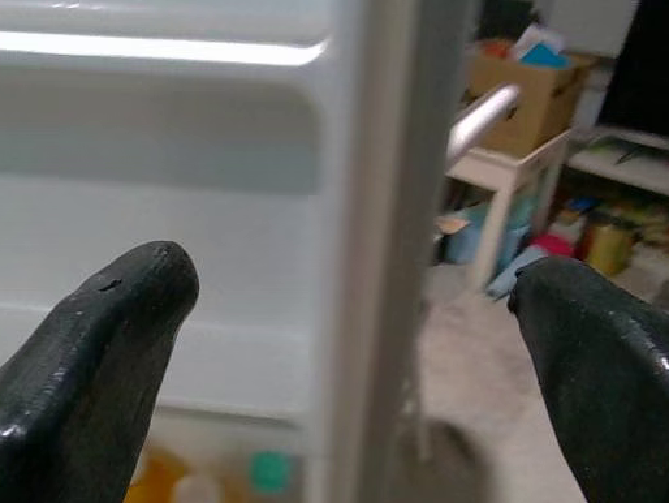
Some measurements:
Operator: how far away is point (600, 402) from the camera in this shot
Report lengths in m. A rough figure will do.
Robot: 0.08 m.
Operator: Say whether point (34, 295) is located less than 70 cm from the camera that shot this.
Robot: Yes.
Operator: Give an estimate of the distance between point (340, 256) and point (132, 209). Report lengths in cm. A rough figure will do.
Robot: 14 cm.
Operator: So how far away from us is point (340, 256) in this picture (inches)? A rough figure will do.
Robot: 9 in.
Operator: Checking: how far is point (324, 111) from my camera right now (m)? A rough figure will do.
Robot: 0.20 m.
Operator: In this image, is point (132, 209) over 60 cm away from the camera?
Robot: No.
